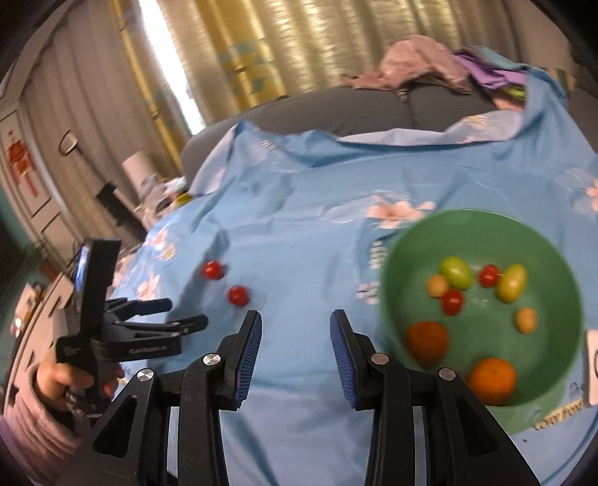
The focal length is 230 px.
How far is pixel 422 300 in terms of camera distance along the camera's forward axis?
0.711 feet

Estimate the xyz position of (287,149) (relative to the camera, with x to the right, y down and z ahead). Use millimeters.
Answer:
(-27, -279, 557)

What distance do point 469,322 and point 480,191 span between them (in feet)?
0.93

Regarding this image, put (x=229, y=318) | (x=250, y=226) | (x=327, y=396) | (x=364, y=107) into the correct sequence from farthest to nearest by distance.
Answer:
(x=364, y=107), (x=250, y=226), (x=229, y=318), (x=327, y=396)

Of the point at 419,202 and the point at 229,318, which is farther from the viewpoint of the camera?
the point at 419,202

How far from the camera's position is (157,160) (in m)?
1.12

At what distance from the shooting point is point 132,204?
47.08 inches

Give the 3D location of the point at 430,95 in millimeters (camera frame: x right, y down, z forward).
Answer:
(351, -428, 423)

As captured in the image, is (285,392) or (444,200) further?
(444,200)

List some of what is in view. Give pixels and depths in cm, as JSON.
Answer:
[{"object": "green bowl", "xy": [482, 232], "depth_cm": 19.3}]

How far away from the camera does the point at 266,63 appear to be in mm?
776

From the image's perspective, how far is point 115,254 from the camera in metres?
0.14

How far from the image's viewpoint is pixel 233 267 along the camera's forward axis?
37.3 cm

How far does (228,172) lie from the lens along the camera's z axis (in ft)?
2.13

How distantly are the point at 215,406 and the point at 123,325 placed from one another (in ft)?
0.54

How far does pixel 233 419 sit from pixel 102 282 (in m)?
0.17

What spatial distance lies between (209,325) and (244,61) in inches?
42.05

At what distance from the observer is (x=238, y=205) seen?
20.91 inches
